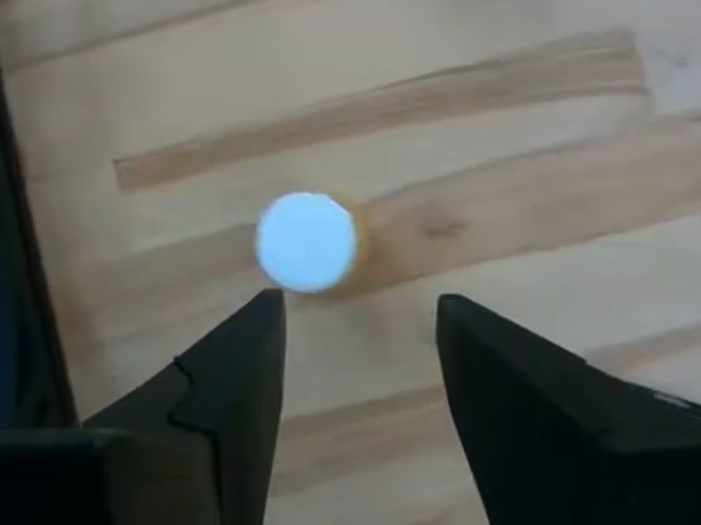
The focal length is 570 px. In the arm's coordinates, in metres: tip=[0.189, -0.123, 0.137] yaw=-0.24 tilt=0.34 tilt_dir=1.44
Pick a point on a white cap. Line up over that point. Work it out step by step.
White cap: at (309, 241)
Spot straight below the gripper: (354, 285)
Offset right in the image ≈ -0.012 m
Offset up in the image ≈ 0.011 m
Image right, in the arm's axes = (cos(yaw), sin(yaw)) = (cos(-0.24), sin(-0.24)) = (0.971, -0.238)
Image up, in the arm's axes = (-sin(yaw), cos(yaw)) = (0.238, 0.971)
Move = offset right × image right + offset up × image up = -0.012 × (0.971, -0.238) + 0.011 × (0.238, 0.971) = (-0.009, 0.014) m
Target = tip + move = (0.189, -0.123) + (-0.009, 0.014) = (0.180, -0.109) m
Distance to move = √((-0.009)² + 0.014²) = 0.017 m
Lined up before moving (within 0.02 m)? 0.017 < 0.02, so yes
